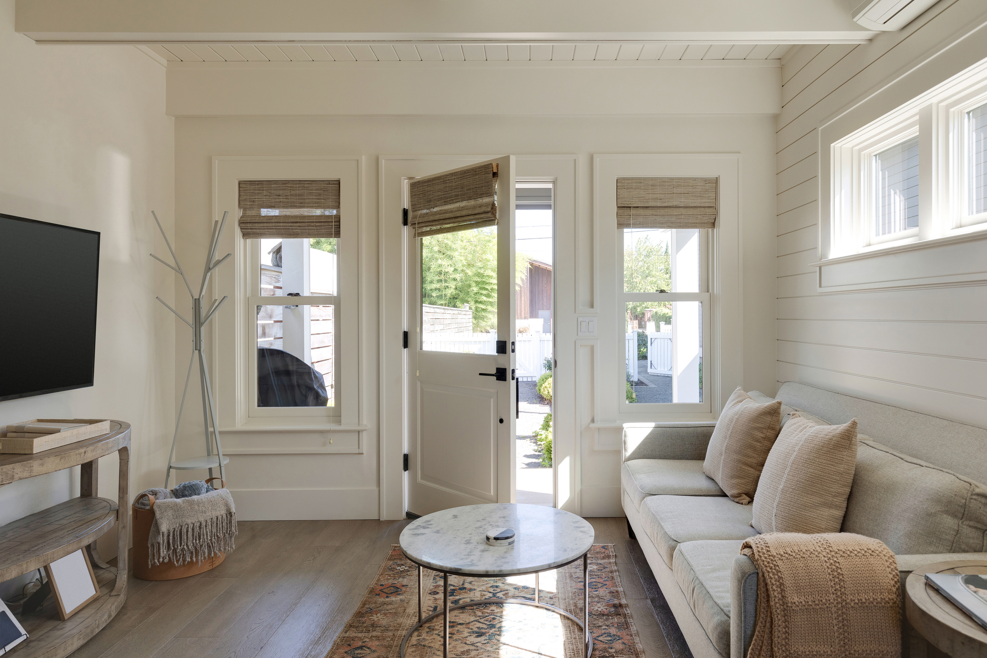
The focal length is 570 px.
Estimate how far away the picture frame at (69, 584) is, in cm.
226.0
